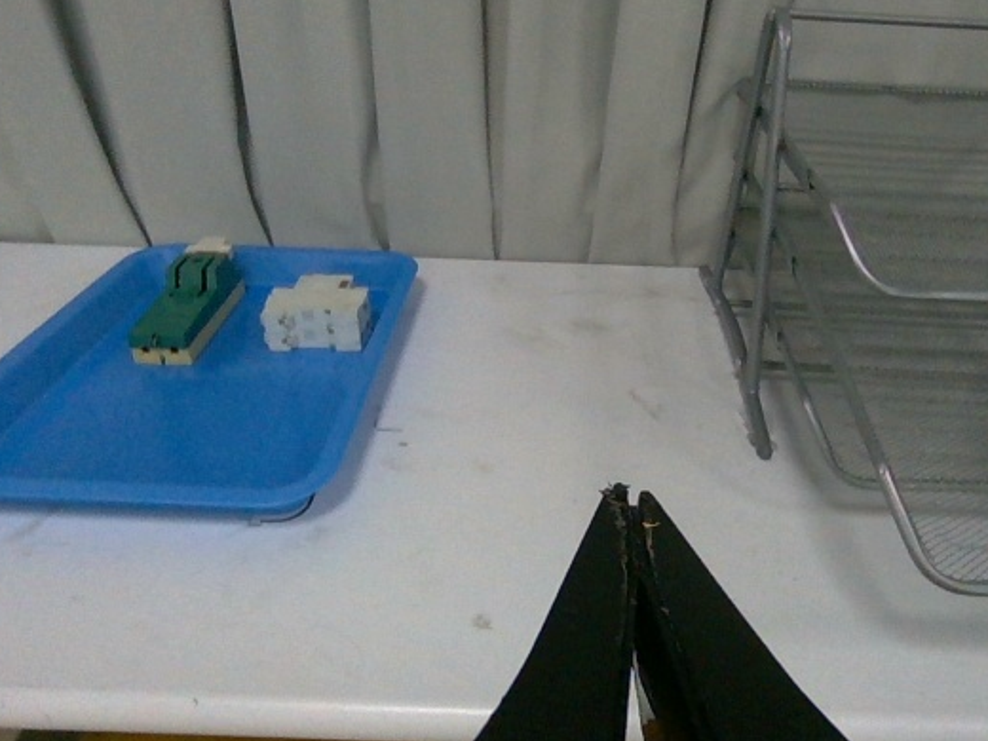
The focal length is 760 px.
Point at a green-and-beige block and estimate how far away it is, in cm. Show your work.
Location: (185, 303)
Edge pixels: (163, 290), (219, 326)
Size in the image = √((219 - 163)² + (326 - 290)²) = 67 px
True size ≈ 5.7 cm
Depth = focal length · true size / size in the image = 760 · 5.7 / 67 = 64.7 cm
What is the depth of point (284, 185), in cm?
69.3
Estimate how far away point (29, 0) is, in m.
0.605
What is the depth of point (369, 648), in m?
0.374
